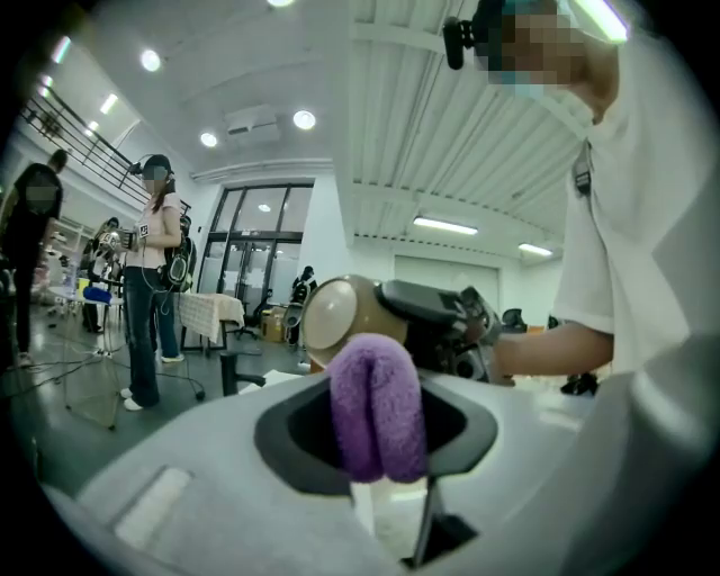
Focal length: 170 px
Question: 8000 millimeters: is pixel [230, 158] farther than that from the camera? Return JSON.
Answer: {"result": false}

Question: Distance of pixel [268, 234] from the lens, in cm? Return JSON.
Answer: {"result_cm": 431.6}

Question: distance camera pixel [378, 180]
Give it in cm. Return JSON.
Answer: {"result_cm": 226.1}

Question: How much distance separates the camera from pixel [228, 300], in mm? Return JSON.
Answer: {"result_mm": 1875}

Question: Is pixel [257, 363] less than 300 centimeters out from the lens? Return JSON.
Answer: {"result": true}

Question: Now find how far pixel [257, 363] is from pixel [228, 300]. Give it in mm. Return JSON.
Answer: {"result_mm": 909}

